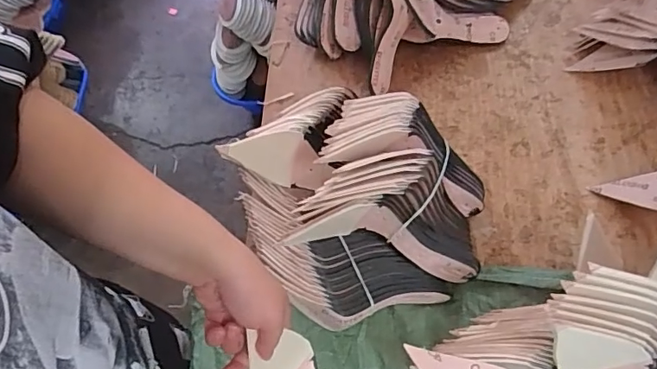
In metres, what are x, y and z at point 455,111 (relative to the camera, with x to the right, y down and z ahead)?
(0.196, -0.112, 0.761)

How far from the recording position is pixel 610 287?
0.425m

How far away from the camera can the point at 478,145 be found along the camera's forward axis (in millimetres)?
727

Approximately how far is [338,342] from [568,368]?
0.263 meters

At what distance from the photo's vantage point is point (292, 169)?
2.055ft

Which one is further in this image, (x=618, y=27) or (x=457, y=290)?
(x=618, y=27)

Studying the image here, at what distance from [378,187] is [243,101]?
3.606 feet

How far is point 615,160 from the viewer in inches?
26.99

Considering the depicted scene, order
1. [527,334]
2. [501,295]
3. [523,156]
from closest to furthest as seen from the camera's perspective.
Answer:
[527,334]
[501,295]
[523,156]

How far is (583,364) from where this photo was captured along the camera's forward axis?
454mm

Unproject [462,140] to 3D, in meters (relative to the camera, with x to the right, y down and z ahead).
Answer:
(0.202, -0.066, 0.735)

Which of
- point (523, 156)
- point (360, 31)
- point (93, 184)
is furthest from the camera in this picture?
point (360, 31)

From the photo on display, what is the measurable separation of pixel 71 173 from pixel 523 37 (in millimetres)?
731

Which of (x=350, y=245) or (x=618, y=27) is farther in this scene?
(x=618, y=27)

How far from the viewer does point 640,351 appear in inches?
16.20

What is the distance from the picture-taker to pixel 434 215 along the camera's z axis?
0.577m

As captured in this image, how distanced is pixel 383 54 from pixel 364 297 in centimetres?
38.7

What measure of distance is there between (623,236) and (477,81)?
31.9 centimetres

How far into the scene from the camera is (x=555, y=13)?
0.823 meters

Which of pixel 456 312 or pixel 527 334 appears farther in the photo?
pixel 456 312

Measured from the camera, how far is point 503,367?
0.480m

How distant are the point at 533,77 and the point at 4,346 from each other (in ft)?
2.491

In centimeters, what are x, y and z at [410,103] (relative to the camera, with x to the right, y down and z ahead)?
(10.4, -10.2, 62.4)
